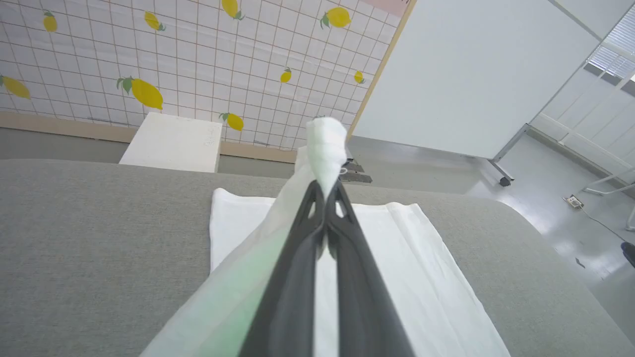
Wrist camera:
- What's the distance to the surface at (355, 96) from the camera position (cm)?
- Approximately 86.1 centimetres.
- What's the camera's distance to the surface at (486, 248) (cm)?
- It's about 45.4 centimetres away.
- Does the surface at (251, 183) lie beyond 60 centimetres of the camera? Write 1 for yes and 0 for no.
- 0
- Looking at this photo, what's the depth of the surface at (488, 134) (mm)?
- Estimated at 1411 millimetres.
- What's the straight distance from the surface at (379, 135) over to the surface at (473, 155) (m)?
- It comes to 0.726 metres.
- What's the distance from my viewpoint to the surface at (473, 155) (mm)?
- The depth is 1519 millimetres.
